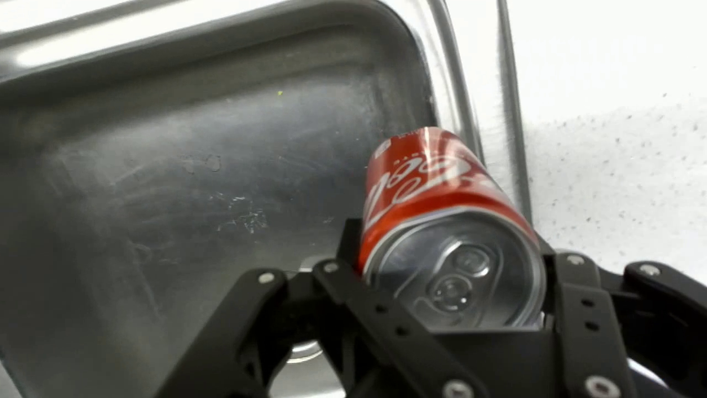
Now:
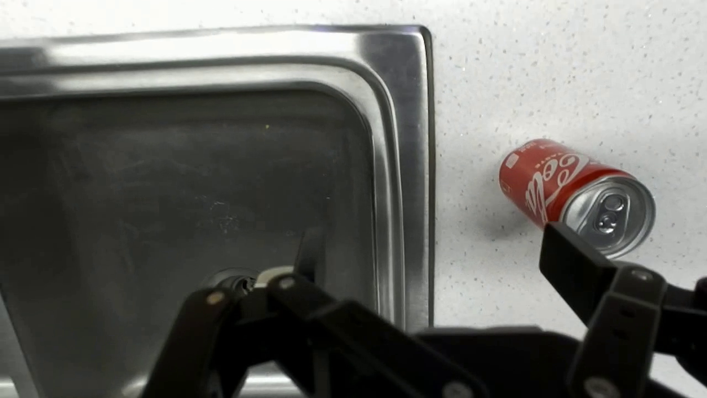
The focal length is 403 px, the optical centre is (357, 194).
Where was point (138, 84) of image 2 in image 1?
[108, 42]
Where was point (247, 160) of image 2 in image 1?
[262, 139]
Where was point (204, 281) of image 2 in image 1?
hidden
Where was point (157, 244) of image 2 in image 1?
[176, 261]
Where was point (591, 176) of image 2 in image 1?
moved
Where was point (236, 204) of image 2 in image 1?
[259, 196]
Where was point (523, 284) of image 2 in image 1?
[652, 215]
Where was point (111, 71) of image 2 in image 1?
[70, 28]
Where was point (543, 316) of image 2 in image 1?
[683, 254]
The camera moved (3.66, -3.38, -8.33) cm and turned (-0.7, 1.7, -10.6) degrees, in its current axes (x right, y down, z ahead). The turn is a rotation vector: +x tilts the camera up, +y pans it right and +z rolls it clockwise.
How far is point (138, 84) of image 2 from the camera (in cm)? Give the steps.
Match in image 1: (108, 42)
Lens distortion: small
With the camera's turn undone = (108, 42) rotated by (0.7, -1.7, 10.6) degrees = (124, -12)
Shift in y = -12 - 84 = -96 px
Pixels from centre = -12 - 194 = -206 px
Depth = (focal length * move down - pixels from centre * move ahead) / shift = (403 * (-3.38) - (-206) * (-8.33)) / (-96) = (-1362.14 - 1715.98) / (-96) = -3078.12 / (-96) = 32.1 cm
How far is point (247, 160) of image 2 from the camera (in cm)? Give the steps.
Match in image 1: (262, 139)
Lens distortion: small
With the camera's turn undone = (262, 139) rotated by (0.7, -1.7, 10.6) degrees = (261, 116)
Shift in y = 116 - 160 = -44 px
Pixels from centre = 116 - 194 = -78 px
Depth = (focal length * move down - pixels from centre * move ahead) / shift = (403 * (-3.38) - (-78) * (-8.33)) / (-44) = (-1362.14 - 649.74) / (-44) = -2011.88 / (-44) = 45.7 cm
